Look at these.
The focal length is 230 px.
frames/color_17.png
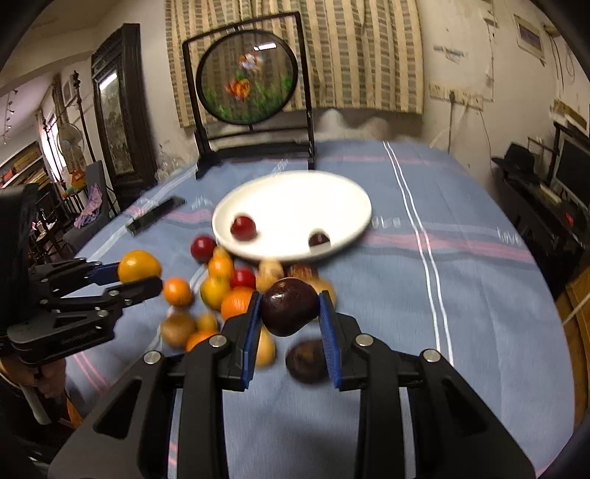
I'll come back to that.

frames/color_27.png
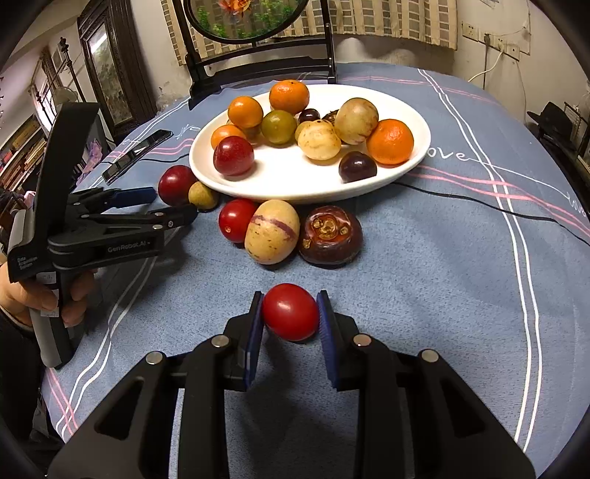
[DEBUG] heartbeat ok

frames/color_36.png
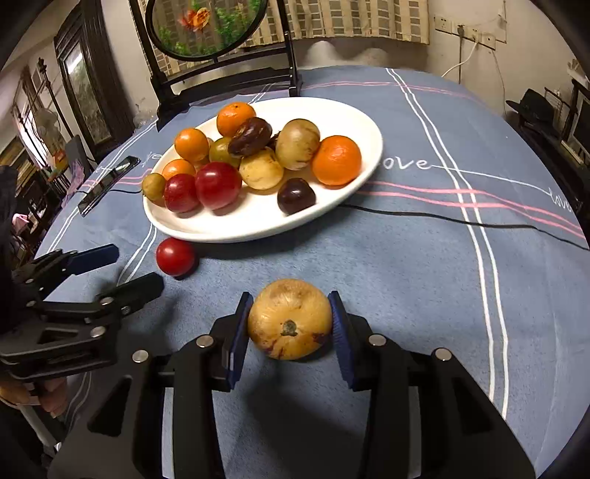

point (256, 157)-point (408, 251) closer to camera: Point (408, 251)
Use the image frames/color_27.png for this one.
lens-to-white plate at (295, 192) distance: 13.9 cm
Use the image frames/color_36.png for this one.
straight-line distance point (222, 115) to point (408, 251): 21.8 cm
